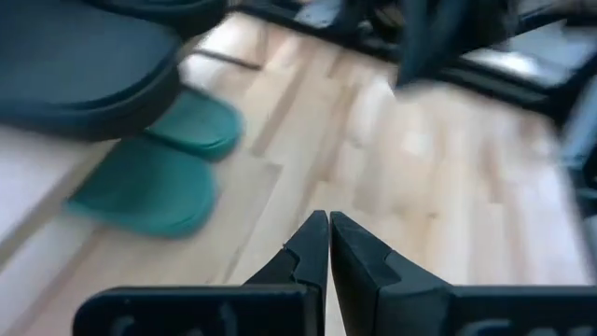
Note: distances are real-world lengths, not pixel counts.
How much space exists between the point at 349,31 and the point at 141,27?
1.350 ft

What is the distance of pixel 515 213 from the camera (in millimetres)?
363

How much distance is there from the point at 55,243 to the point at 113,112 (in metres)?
0.201

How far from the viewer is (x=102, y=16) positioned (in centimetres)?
16.1

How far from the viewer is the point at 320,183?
0.340m

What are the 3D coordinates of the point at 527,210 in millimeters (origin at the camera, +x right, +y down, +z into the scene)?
(279, 48, 369)

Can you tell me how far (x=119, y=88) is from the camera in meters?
0.130

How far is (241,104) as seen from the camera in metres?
0.390

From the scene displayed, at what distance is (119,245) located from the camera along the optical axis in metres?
0.265

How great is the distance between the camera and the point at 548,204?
0.380m

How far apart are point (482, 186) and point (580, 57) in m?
0.270

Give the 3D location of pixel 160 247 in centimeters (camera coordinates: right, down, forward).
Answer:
(-12.6, 6.9, 27.0)

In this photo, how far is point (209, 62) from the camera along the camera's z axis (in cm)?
42.8

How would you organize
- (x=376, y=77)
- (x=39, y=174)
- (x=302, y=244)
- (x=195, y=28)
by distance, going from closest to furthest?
(x=302, y=244) < (x=39, y=174) < (x=195, y=28) < (x=376, y=77)

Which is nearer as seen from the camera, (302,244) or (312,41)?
(302,244)

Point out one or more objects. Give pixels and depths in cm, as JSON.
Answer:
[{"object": "teal slides", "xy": [159, 163], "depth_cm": 28.7}]

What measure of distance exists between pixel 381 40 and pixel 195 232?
0.427 m

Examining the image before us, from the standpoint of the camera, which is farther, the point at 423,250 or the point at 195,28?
the point at 423,250
